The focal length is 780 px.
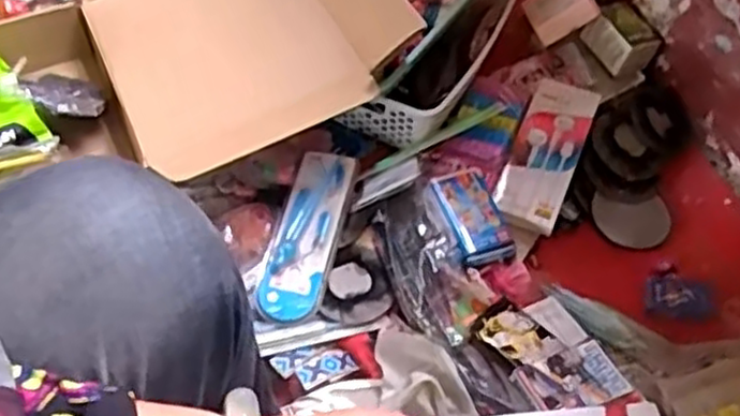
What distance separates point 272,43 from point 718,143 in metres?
0.56

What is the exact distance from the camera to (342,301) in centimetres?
82.7

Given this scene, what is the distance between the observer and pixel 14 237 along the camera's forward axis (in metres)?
0.35

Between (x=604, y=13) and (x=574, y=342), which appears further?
(x=604, y=13)

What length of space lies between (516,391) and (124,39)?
65.8 cm

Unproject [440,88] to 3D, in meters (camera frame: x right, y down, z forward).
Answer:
(0.087, -0.148, 0.973)

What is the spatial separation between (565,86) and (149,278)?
732 millimetres

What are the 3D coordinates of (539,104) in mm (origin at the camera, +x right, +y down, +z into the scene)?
(208, -127, 962)

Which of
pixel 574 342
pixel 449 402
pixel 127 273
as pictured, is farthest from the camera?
pixel 574 342

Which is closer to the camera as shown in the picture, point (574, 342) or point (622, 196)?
point (574, 342)

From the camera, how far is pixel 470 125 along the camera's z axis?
924 mm

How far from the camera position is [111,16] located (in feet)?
3.35

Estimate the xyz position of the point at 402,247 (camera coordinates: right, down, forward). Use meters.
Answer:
(0.035, 0.041, 0.830)

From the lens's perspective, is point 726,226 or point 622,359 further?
point 726,226

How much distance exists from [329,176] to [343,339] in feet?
0.63

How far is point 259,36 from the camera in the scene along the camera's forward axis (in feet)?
3.29

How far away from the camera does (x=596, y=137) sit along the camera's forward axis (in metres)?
0.95

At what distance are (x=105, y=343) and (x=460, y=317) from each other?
537 millimetres

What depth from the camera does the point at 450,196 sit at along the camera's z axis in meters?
0.86

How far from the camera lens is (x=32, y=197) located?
14.21 inches

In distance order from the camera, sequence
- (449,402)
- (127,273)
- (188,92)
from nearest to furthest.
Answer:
1. (127,273)
2. (449,402)
3. (188,92)

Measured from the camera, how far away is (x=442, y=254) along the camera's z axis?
82.6 cm

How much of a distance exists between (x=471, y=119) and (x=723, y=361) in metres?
0.38
